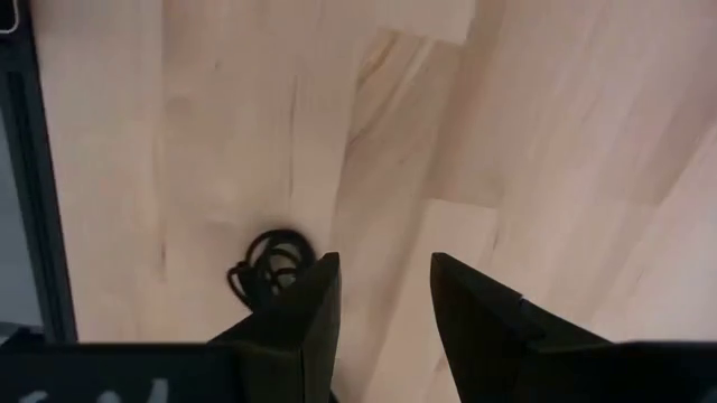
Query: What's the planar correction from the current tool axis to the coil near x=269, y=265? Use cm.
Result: 6.0 centimetres left; 5.0 centimetres down.
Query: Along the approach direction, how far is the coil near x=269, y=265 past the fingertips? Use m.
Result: Approx. 0.084 metres.
